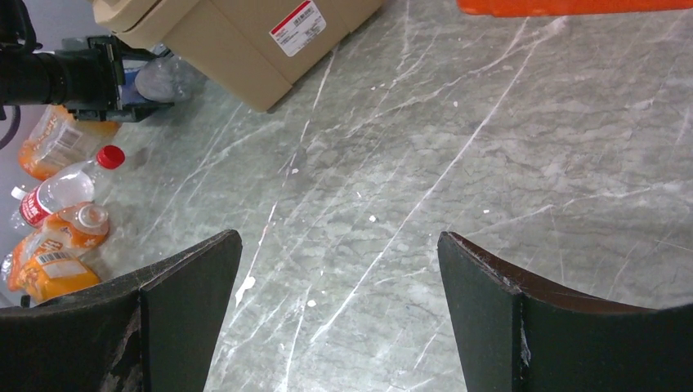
If the white sticker located at (301, 24) slid straight toward the gripper, which way would it move across this image, left or right?
Right

Gripper yanks the white sticker located at (301, 24) sideways, camera view: which way does it go, left or right?
Right

